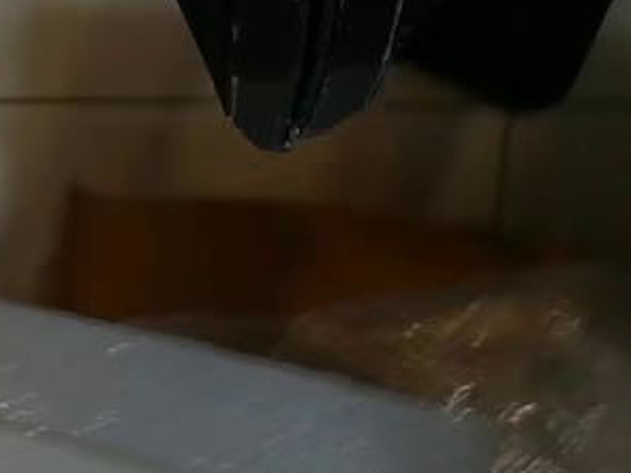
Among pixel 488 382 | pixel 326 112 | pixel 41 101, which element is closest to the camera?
pixel 326 112

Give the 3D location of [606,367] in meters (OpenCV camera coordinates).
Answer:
(0.119, 0.054, 0.365)

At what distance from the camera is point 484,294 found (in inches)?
15.32

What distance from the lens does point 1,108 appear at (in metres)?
0.607

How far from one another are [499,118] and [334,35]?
647 mm

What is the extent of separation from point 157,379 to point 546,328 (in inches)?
6.86

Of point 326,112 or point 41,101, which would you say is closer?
point 326,112

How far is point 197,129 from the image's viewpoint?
641 millimetres

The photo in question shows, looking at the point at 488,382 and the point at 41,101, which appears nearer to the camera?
the point at 488,382

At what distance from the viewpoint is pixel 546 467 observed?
13.34 inches

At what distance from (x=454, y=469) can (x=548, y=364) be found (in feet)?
0.298

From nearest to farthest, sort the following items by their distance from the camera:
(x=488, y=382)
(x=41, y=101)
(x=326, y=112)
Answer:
(x=326, y=112)
(x=488, y=382)
(x=41, y=101)

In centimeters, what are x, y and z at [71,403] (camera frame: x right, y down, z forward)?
(-8.8, 6.0, 29.9)

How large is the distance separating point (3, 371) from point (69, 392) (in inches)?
1.05

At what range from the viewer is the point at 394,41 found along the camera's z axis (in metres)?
0.087

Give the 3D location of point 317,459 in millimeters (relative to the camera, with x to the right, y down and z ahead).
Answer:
(0, 76, 292)

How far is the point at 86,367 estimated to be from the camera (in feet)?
0.976

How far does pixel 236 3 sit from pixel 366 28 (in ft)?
0.043

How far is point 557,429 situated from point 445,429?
0.079 meters

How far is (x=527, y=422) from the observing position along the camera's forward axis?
0.345 meters

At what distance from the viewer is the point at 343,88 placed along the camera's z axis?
9.0 cm

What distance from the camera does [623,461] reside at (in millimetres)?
344
